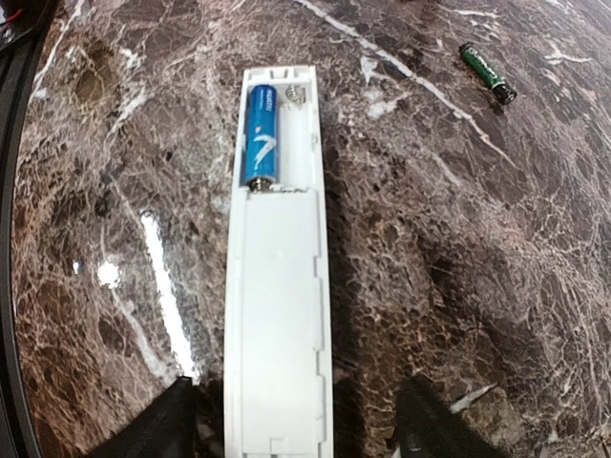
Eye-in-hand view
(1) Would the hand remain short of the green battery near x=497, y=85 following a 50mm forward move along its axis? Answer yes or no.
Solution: yes
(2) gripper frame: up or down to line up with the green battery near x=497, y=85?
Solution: up
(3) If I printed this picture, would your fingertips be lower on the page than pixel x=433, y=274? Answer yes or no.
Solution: yes
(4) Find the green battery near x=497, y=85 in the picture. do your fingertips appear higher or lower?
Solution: lower
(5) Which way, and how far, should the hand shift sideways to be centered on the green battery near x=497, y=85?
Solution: right by 104mm
